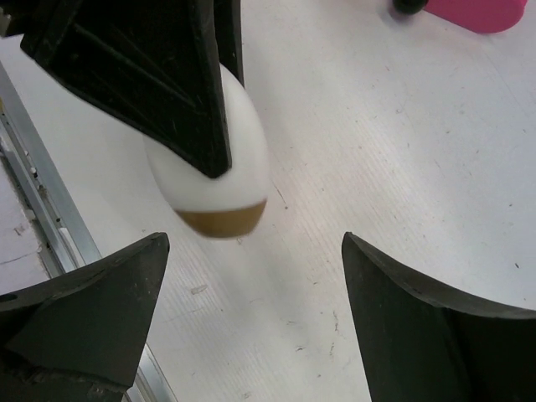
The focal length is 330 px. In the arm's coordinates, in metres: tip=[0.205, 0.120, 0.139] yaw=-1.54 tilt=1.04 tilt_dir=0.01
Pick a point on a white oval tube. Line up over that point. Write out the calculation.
White oval tube: pixel (224, 207)
Spot straight below the gripper: (256, 248)
Gap right in the picture ≈ -0.015 m
Gap up in the picture ≈ 0.018 m
Picture right, in the arm's axes = (cos(yaw), sin(yaw)) = (cos(-1.54), sin(-1.54)) = (0.031, -1.000)
Picture up, in the arm's axes = (-sin(yaw), cos(yaw)) = (1.000, 0.031)
Move = gap right · picture right + gap up · picture up = -0.015 · (0.031, -1.000) + 0.018 · (1.000, 0.031) = (0.018, 0.016) m
Goal = tip + move = (0.205, 0.120) + (0.018, 0.016) = (0.223, 0.136) m
Length of the move = √(0.018² + 0.016²) = 0.024 m
Lined up before the move (within 0.02 m)? 0.024 ≥ 0.02, so no
